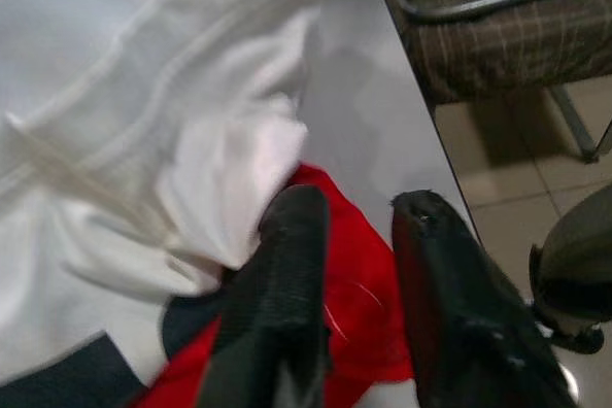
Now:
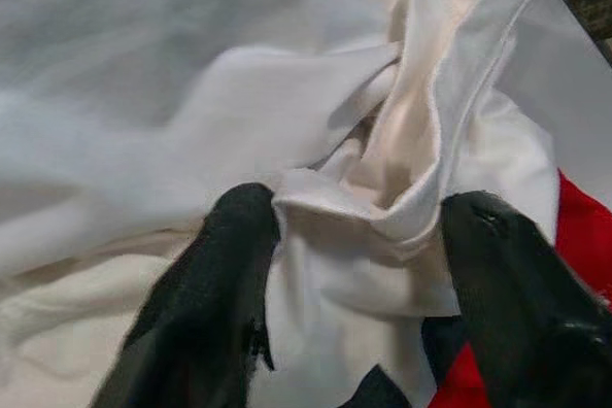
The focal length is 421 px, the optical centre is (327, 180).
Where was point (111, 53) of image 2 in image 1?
out of view
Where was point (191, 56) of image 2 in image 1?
out of view
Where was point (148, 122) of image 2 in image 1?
out of view
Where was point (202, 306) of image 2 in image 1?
on the gripper
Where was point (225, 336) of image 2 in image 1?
on the gripper
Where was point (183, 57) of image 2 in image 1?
out of view
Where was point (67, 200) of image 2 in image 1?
out of view
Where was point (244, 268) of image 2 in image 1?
on the gripper
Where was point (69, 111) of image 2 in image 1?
out of view
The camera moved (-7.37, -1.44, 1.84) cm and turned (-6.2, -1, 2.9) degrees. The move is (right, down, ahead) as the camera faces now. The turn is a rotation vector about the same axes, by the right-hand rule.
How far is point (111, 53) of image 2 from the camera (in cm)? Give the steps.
Same point in image 1: out of view, so can't triangulate
Estimated depth ≈ 8.1 cm
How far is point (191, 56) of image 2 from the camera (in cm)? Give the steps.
Same point in image 1: out of view, so can't triangulate
Estimated depth ≈ 9.5 cm
